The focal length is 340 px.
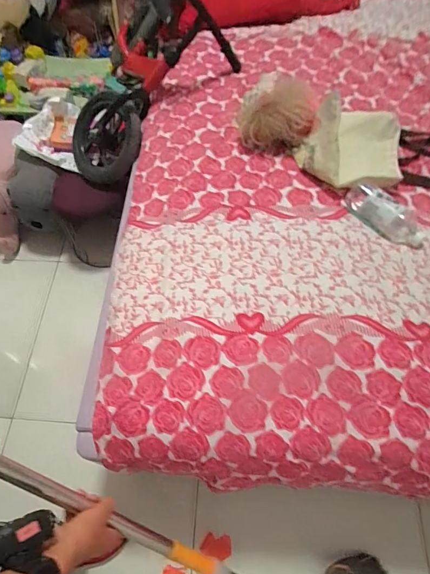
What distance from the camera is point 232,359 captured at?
0.62 meters

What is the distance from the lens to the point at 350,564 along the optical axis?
2.608 ft

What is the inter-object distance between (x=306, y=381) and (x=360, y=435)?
123 millimetres

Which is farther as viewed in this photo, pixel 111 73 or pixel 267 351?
pixel 111 73

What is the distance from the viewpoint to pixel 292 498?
1070mm

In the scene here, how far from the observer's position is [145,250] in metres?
0.78

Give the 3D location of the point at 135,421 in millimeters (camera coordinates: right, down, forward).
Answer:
(-142, 244, 577)

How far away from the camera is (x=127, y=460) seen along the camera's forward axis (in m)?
0.58

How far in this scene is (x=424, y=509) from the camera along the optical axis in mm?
929

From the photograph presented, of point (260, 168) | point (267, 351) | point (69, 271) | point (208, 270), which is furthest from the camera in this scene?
point (69, 271)

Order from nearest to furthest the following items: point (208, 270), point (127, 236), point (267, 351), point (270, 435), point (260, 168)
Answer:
1. point (270, 435)
2. point (267, 351)
3. point (208, 270)
4. point (127, 236)
5. point (260, 168)

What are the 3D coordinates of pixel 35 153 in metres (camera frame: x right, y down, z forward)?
(-0.602, -0.432, 1.193)

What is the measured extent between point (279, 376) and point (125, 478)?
38.34 inches

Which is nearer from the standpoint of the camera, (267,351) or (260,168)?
(267,351)

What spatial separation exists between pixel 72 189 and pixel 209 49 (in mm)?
612

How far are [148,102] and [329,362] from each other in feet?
3.04

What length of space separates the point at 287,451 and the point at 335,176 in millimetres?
624

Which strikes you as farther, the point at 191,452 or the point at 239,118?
the point at 239,118

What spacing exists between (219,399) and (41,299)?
110.9 centimetres

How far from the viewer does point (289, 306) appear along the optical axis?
2.238ft

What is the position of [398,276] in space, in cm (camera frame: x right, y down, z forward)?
(36.9, -1.1, 73.2)

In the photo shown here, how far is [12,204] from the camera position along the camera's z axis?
1204 millimetres

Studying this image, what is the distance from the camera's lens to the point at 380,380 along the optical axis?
600 mm
